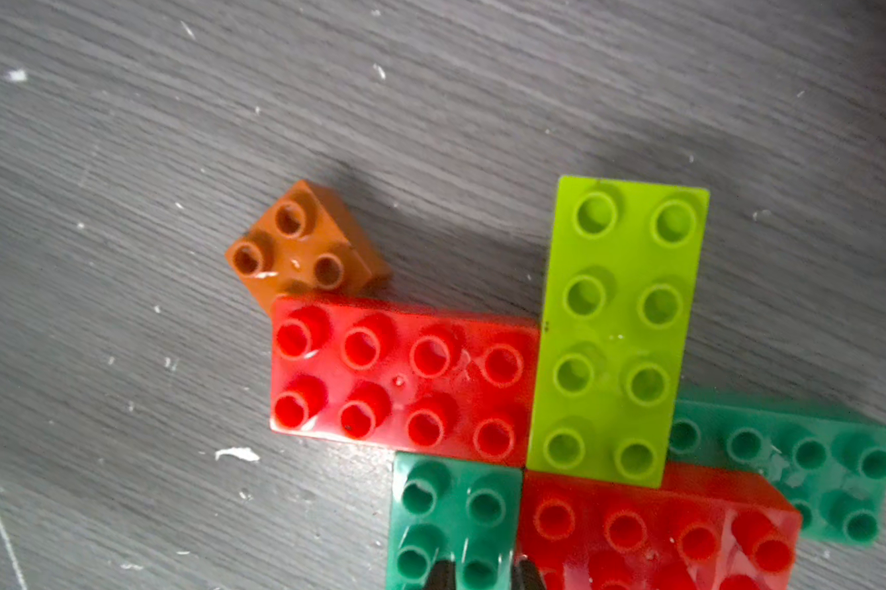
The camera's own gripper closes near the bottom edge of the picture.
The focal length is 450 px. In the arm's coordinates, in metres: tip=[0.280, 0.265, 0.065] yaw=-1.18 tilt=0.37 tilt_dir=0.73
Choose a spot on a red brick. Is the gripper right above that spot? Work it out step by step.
Red brick: at (402, 380)
Going straight down, the gripper lands at: (498, 556)
Error right in the image ≈ -0.024 m
Error up in the image ≈ 0.036 m
Image right, in the arm's axes = (cos(yaw), sin(yaw)) = (cos(-1.18), sin(-1.18)) = (0.381, -0.925)
Image up, in the arm's axes = (-sin(yaw), cos(yaw)) = (0.925, 0.381)
Move = error right × image right + error up × image up = -0.024 × (0.381, -0.925) + 0.036 × (0.925, 0.381) = (0.024, 0.036) m
Target = tip + move = (0.280, 0.265) + (0.024, 0.036) = (0.304, 0.301) m
Length of the move = √(0.024² + 0.036²) = 0.043 m
Lined up (within 0.02 m)? 0.043 ≥ 0.02, so no
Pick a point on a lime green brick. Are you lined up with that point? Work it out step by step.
Lime green brick: at (619, 333)
Going straight down, the gripper lands at: (498, 556)
Error right in the image ≈ 0.026 m
Error up in the image ≈ 0.049 m
Image right, in the arm's axes = (cos(yaw), sin(yaw)) = (cos(-1.18), sin(-1.18)) = (0.381, -0.925)
Image up, in the arm's axes = (-sin(yaw), cos(yaw)) = (0.925, 0.381)
Move = error right × image right + error up × image up = 0.026 × (0.381, -0.925) + 0.049 × (0.925, 0.381) = (0.055, -0.005) m
Target = tip + move = (0.280, 0.265) + (0.055, -0.005) = (0.335, 0.260) m
Length of the move = √(0.055² + (-0.005)²) = 0.055 m
Lined up (within 0.02 m)? 0.055 ≥ 0.02, so no
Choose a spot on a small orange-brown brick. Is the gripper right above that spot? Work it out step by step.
Small orange-brown brick: at (304, 242)
Going straight down, the gripper lands at: (498, 556)
Error right in the image ≈ -0.056 m
Error up in the image ≈ 0.069 m
Image right, in the arm's axes = (cos(yaw), sin(yaw)) = (cos(-1.18), sin(-1.18)) = (0.381, -0.925)
Image up, in the arm's axes = (-sin(yaw), cos(yaw)) = (0.925, 0.381)
Move = error right × image right + error up × image up = -0.056 × (0.381, -0.925) + 0.069 × (0.925, 0.381) = (0.042, 0.078) m
Target = tip + move = (0.280, 0.265) + (0.042, 0.078) = (0.322, 0.343) m
Length of the move = √(0.042² + 0.078²) = 0.089 m
Lined up (within 0.02 m)? 0.089 ≥ 0.02, so no
